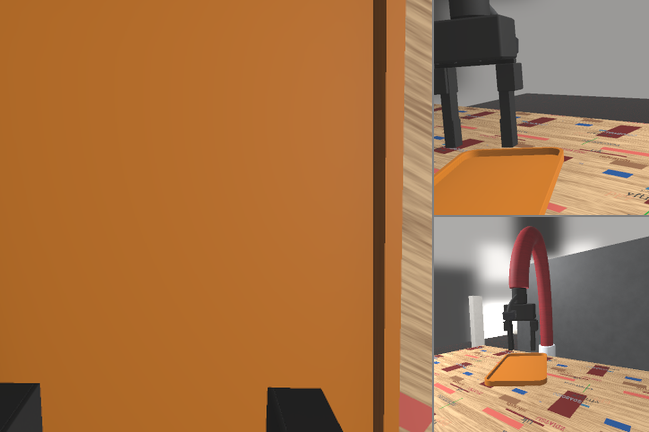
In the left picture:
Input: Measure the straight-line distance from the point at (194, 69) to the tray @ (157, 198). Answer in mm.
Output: 50 mm
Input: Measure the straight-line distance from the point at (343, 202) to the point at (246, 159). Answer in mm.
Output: 42 mm
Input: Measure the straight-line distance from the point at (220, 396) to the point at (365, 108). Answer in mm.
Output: 134 mm
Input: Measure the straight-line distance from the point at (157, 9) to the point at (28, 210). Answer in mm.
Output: 91 mm
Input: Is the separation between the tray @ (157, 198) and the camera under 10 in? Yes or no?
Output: Yes
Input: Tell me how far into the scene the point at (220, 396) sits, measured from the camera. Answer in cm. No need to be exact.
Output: 20 cm
